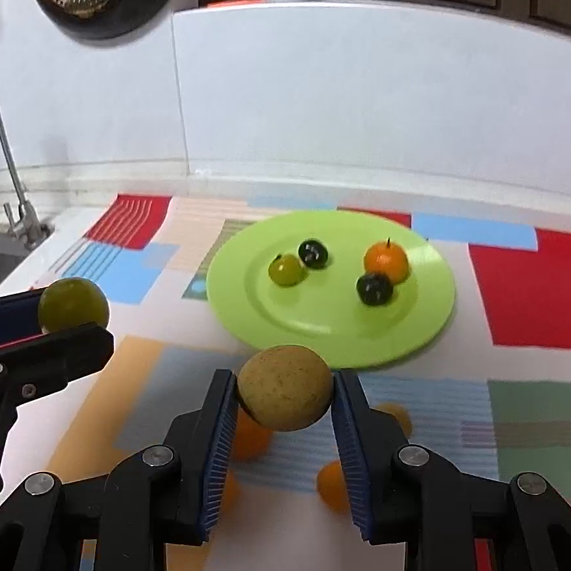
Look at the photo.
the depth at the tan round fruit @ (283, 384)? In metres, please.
0.105
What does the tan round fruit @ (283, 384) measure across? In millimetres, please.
26
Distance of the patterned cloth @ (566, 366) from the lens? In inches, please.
10.7
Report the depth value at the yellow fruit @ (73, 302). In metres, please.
0.128
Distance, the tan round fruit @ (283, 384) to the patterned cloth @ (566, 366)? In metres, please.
0.295
